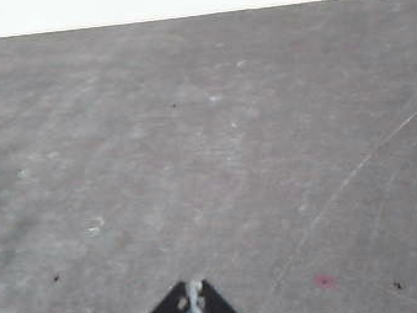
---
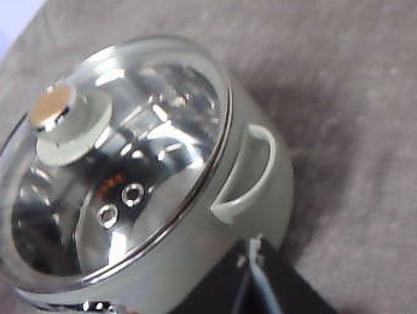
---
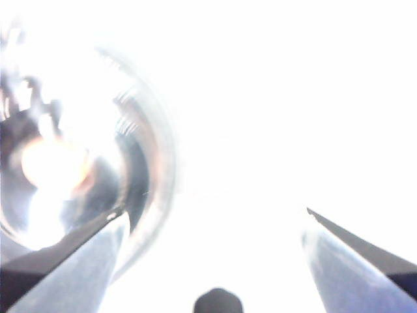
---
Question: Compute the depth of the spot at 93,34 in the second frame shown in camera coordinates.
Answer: Close to 34 in.

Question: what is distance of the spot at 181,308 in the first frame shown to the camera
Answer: Estimated at 4 in.

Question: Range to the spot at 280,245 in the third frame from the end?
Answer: Estimated at 13 in.

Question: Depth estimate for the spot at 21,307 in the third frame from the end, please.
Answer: Roughly 12 in.

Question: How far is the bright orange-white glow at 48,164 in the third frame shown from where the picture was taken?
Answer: About 13 in.

